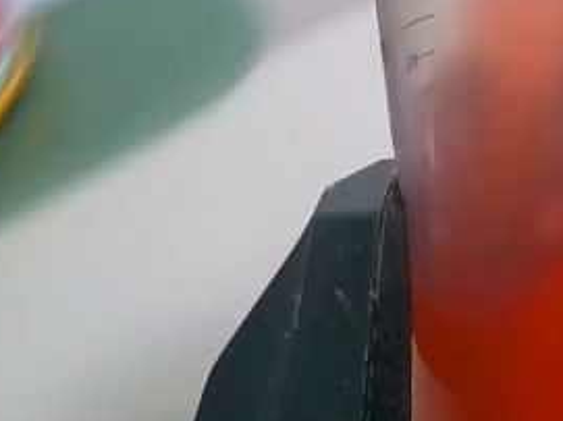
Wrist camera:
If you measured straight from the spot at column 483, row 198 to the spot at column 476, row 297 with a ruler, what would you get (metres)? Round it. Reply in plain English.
About 0.01 metres, straight-line.
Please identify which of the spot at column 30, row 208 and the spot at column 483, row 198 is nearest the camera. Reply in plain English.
The spot at column 483, row 198.
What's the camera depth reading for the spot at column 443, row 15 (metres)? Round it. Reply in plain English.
The depth is 0.07 metres.
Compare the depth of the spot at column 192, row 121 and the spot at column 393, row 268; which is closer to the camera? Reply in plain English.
The closer one is the spot at column 393, row 268.
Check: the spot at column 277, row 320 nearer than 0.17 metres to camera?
Yes.
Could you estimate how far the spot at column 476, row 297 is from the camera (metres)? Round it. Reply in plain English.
Maybe 0.08 metres.
